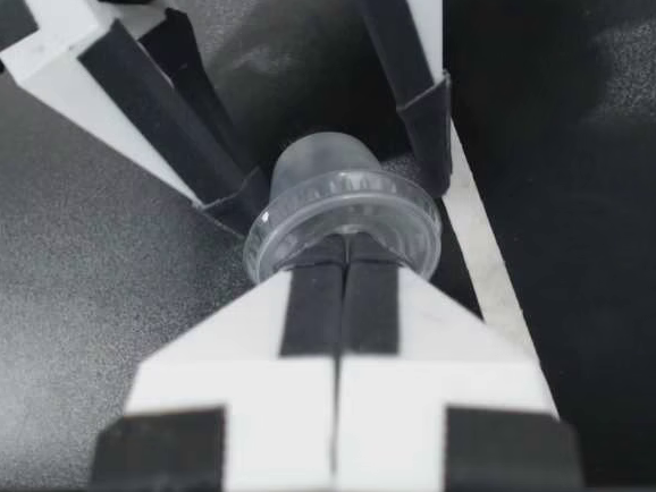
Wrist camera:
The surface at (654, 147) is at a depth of 0.166 m.
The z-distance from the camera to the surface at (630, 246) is 0.162 m.
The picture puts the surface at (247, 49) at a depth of 0.233 m.
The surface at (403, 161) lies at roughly 0.196 m from the camera.
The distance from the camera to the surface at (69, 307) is 0.238 m.
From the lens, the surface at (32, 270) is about 0.251 m away.
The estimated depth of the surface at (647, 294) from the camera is 0.157 m.
